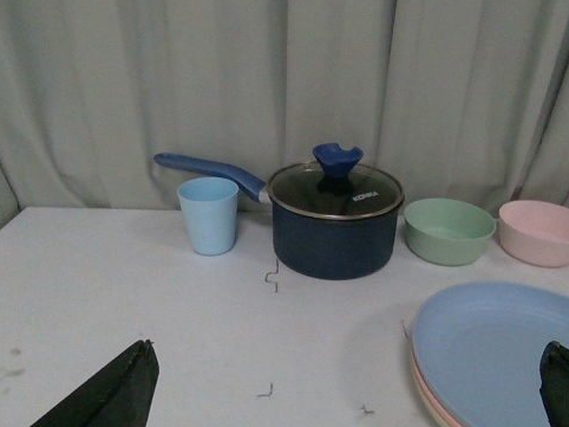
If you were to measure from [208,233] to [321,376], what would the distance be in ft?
0.819

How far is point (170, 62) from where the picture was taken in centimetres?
59.7

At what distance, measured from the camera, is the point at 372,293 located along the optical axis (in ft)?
1.804

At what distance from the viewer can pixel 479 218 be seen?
0.642 metres

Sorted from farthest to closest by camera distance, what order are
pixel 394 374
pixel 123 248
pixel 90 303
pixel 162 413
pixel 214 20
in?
pixel 123 248 > pixel 214 20 > pixel 90 303 > pixel 394 374 > pixel 162 413

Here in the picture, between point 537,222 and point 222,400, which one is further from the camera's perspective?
point 537,222

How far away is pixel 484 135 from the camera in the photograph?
25.50 inches

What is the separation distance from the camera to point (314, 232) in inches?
21.29

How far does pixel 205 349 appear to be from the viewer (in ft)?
1.522

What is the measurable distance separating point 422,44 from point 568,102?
0.709 feet

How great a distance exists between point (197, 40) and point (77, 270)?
1.038ft

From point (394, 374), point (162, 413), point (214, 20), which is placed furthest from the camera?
point (214, 20)

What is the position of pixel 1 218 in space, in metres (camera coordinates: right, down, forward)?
(-0.413, 0.007, 0.696)

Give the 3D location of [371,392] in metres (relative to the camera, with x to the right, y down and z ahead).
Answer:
(0.079, 0.161, 0.414)

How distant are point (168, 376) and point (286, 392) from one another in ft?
0.366

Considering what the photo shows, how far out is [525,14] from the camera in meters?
0.566

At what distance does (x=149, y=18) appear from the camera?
582 mm

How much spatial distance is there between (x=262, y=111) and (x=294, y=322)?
0.284 meters

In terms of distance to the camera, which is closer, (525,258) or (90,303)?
(90,303)

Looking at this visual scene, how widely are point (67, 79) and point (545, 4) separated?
59.1 centimetres

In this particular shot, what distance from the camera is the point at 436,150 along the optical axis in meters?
0.646

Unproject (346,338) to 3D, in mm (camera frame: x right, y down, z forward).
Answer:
(64, 129, 479)

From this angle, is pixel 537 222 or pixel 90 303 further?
pixel 537 222
